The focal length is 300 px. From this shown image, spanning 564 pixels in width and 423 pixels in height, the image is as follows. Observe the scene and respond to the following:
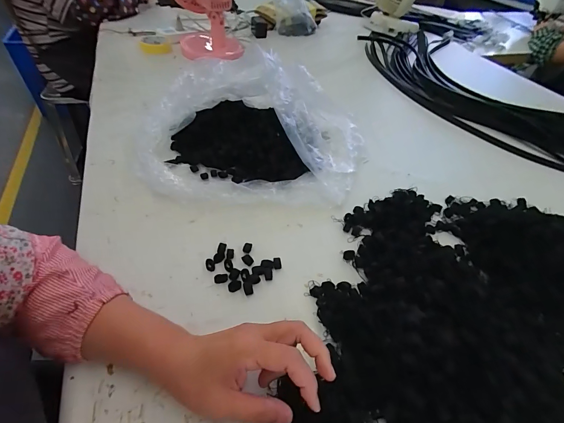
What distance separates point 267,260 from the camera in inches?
16.57

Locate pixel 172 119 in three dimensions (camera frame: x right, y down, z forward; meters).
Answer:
(-0.214, -0.180, 0.593)

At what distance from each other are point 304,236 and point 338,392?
22.1cm

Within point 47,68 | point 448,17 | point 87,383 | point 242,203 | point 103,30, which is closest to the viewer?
point 87,383

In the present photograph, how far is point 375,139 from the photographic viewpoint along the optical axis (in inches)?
32.57

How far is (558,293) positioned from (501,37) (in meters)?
1.343

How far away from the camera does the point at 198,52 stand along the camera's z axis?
3.098 ft

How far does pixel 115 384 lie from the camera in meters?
0.306

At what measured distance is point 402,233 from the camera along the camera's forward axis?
0.448 meters

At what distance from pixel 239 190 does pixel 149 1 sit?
1.206 meters

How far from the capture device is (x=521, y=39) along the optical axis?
1.507 meters

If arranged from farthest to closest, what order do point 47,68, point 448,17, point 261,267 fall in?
point 448,17, point 47,68, point 261,267

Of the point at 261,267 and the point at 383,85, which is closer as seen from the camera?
the point at 261,267

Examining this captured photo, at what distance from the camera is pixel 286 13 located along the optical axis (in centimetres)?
114.6

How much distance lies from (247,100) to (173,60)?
1.181ft

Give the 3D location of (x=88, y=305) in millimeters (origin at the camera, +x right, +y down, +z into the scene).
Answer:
(-183, 89, 288)

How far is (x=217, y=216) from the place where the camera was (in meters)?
0.470

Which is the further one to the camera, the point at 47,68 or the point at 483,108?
the point at 47,68

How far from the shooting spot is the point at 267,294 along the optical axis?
1.288ft

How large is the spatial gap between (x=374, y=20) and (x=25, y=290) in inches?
59.83

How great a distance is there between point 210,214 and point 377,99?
65.2 centimetres

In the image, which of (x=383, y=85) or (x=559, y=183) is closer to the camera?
(x=559, y=183)

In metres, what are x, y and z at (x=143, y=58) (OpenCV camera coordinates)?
(-0.411, -0.453, 0.903)
